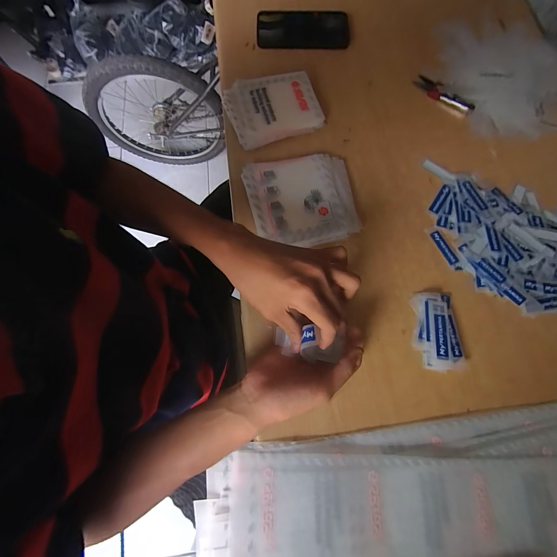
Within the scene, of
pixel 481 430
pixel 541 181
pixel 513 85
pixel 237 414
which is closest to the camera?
pixel 237 414

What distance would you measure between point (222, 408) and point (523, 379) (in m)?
0.348

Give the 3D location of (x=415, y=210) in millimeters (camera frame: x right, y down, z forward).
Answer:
(191, -95, 381)

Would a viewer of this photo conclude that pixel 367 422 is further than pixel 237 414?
Yes

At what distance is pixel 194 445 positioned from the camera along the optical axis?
0.267m

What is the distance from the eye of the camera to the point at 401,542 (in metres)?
0.272

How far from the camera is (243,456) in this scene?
0.299 m

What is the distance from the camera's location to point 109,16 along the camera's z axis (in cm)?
139.6

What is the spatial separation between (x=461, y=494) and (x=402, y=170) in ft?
1.314

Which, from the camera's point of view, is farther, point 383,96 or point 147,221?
point 383,96

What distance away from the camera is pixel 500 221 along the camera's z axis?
1.223ft

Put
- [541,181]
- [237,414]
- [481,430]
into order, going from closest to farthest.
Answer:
[237,414], [481,430], [541,181]

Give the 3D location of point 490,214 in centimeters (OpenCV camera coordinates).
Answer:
(29.2, -8.8, 37.6)

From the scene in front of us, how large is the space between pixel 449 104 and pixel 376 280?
0.325 meters

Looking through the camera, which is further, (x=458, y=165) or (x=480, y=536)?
(x=458, y=165)

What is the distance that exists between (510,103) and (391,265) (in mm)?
355

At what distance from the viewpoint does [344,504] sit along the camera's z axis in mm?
278

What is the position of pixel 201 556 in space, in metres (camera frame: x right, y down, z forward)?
(-0.079, 0.284, 0.278)

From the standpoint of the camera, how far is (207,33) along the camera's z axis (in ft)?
4.464

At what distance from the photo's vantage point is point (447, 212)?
380 millimetres

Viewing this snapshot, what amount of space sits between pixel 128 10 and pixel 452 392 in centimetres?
198.4

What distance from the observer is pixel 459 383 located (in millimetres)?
316

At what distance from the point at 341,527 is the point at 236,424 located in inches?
6.02
